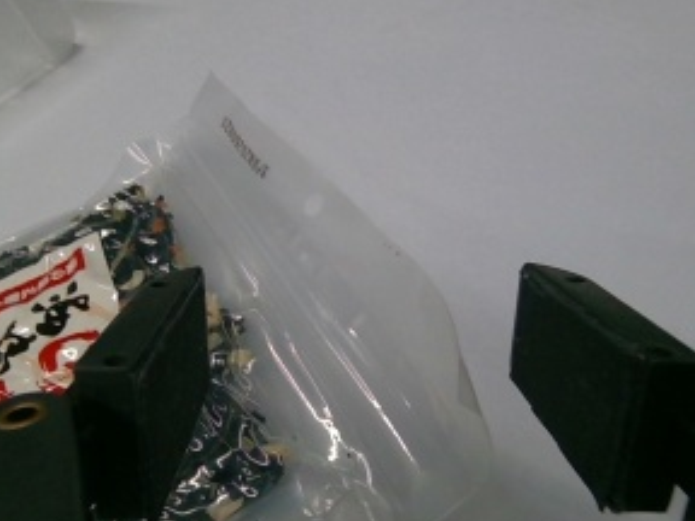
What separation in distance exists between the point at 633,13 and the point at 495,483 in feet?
0.704

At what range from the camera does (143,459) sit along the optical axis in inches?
2.55

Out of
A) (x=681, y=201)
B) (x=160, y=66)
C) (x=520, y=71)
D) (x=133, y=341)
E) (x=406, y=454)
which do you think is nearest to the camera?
(x=133, y=341)

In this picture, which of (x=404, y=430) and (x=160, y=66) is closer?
(x=404, y=430)

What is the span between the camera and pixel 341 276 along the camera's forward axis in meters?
0.172

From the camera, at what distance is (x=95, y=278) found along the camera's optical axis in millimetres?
167

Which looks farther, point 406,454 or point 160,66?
point 160,66

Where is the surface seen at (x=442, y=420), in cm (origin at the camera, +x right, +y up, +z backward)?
(2.4, -4.1, -13.4)

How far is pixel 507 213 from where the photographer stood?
17.5cm

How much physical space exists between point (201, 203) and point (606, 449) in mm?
165

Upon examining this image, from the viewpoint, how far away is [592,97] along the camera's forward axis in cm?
20.4

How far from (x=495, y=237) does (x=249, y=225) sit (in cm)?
8.6

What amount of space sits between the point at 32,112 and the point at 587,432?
334 millimetres

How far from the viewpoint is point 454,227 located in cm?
17.6

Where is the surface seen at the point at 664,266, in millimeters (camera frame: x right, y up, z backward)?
(88, -2, -151)

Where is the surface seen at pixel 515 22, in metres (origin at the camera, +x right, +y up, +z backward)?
(0.078, 0.111, -0.250)

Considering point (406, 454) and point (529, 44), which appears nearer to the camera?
point (406, 454)

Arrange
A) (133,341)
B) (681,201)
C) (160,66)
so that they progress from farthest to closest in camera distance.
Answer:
(160,66) → (681,201) → (133,341)

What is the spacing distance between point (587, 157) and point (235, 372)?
5.41 inches

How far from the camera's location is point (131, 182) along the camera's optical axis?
0.715 feet

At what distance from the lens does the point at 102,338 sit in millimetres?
71

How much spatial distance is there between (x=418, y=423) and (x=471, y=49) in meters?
0.180

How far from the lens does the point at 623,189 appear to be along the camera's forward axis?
172 mm
